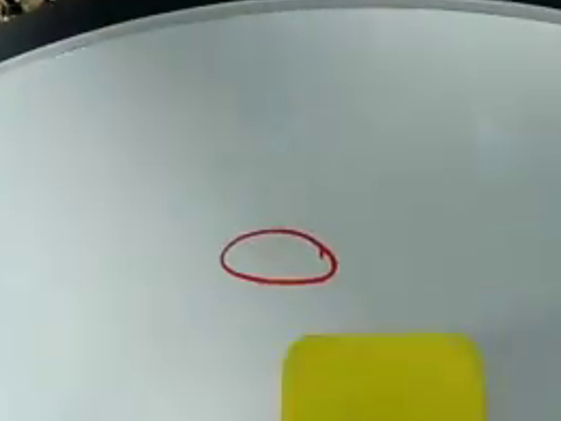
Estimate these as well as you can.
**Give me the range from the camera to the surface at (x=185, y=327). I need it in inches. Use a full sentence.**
From the lens, the surface at (x=185, y=327) is about 6.8 inches away.

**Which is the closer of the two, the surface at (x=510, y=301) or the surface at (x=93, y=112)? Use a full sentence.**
The nearer to the camera, of the surface at (x=510, y=301) and the surface at (x=93, y=112), is the surface at (x=510, y=301).

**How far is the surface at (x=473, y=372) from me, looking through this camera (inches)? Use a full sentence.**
The range from the camera to the surface at (x=473, y=372) is 3.5 inches.

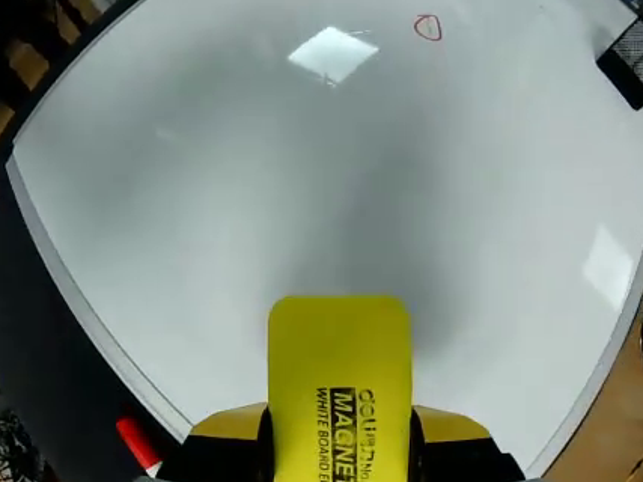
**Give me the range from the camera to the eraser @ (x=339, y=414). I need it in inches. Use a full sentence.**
From the lens, the eraser @ (x=339, y=414) is about 3.3 inches away.

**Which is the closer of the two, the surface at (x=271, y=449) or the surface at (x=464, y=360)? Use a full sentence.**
The nearer to the camera, of the surface at (x=271, y=449) and the surface at (x=464, y=360), is the surface at (x=271, y=449).

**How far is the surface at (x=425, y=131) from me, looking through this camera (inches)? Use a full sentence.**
The range from the camera to the surface at (x=425, y=131) is 7.4 inches.

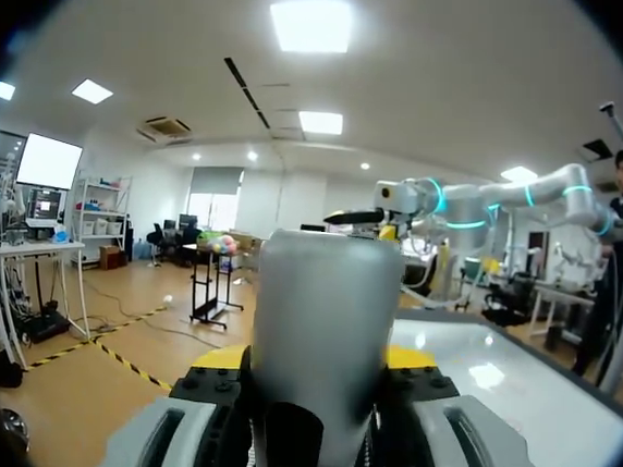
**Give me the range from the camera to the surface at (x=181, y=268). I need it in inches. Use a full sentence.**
From the lens, the surface at (x=181, y=268) is about 164.2 inches away.

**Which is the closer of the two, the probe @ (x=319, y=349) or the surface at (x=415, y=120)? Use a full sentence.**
The nearer to the camera, of the probe @ (x=319, y=349) and the surface at (x=415, y=120), is the probe @ (x=319, y=349).

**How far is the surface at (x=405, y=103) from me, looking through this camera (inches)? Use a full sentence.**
The range from the camera to the surface at (x=405, y=103) is 89.3 inches.

